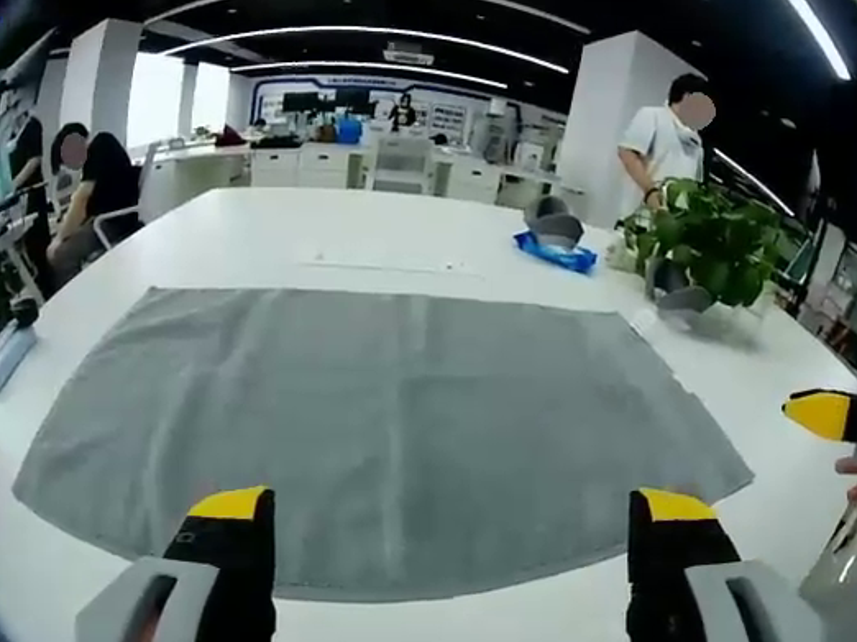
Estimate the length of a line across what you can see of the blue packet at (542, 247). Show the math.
True size ≈ 17.5 cm
Opposite edges: (513, 238), (593, 264)
Apparent size = √((593 - 513)² + (264 - 238)²) = 84 px
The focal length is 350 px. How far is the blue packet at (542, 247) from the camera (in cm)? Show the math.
Depth = focal length × true size / apparent size = 350 × 17.5 / 84 = 72.9 cm
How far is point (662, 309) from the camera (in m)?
0.57
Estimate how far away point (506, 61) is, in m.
4.68
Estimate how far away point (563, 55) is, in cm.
379.6
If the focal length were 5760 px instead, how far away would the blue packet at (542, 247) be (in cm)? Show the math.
Depth = focal length × true size / apparent size = 5760 × 17.5 / 84 = 1200.0 cm
